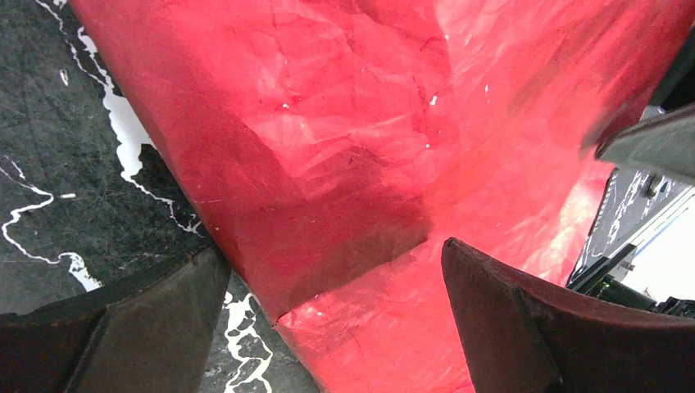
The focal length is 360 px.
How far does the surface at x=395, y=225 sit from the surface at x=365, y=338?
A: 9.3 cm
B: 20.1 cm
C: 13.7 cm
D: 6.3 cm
D
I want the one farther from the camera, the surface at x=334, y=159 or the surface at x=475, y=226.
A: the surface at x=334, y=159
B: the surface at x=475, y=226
B
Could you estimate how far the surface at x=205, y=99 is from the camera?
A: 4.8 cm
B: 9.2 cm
B
